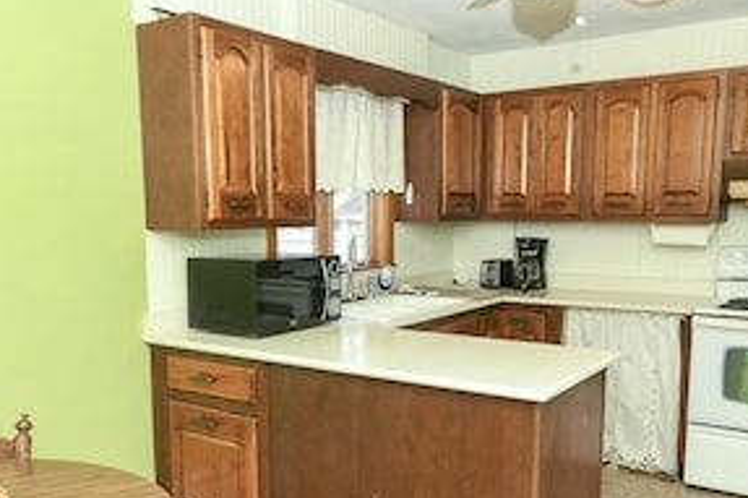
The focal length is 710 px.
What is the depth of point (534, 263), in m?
4.32
